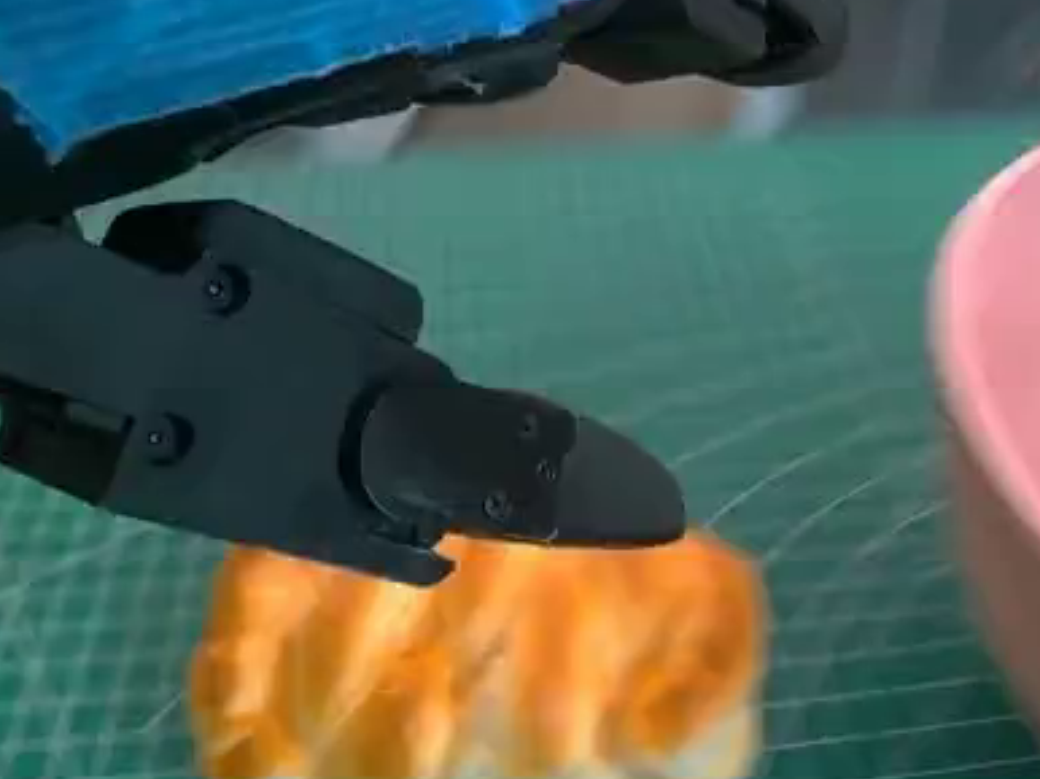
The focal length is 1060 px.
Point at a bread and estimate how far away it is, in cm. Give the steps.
Position in the image: (559, 694)
Endpoints: (189, 698), (758, 685)
Apparent span = √((758 − 189)² + (698 − 685)²) = 569 px
True span ≈ 10.8 cm
Depth = focal length × true span / apparent span = 1060 × 10.8 / 569 = 20.1 cm
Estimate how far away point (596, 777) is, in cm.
19.2
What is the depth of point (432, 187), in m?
0.401
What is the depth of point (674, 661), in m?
0.202
